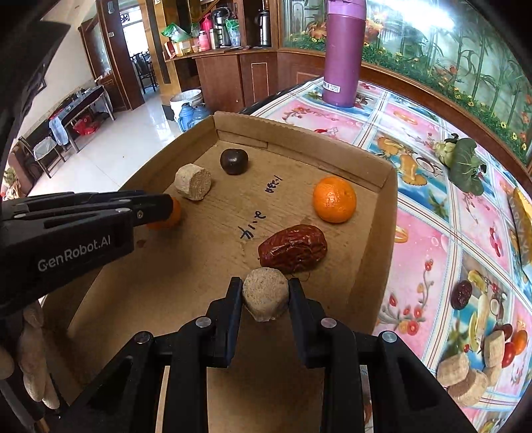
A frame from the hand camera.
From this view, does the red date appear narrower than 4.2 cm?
yep
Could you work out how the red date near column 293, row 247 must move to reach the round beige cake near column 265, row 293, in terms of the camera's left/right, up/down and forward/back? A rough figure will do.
2 cm to the left, then 2 cm down, then 2 cm back
